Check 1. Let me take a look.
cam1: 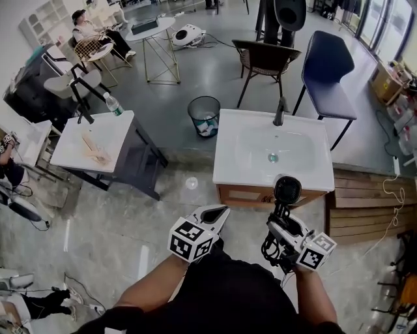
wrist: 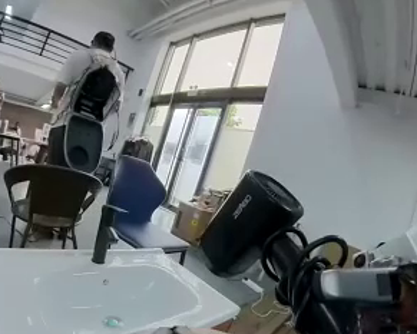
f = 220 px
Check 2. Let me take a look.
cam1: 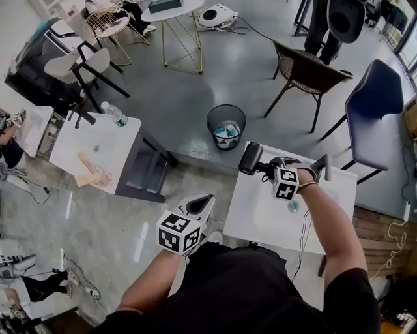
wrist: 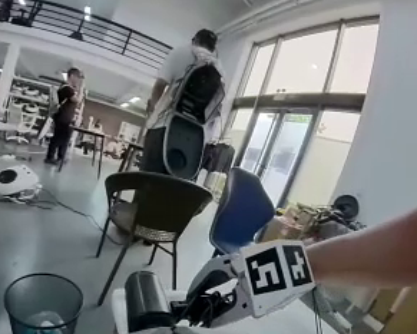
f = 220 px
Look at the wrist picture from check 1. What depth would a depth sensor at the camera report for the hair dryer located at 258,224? 20 centimeters.
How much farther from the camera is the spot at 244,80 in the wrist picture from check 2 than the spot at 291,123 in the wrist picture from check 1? 258 centimeters.
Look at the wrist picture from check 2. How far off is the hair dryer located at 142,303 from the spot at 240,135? 517 centimeters.
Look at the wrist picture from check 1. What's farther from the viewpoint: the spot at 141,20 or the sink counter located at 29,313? The spot at 141,20.
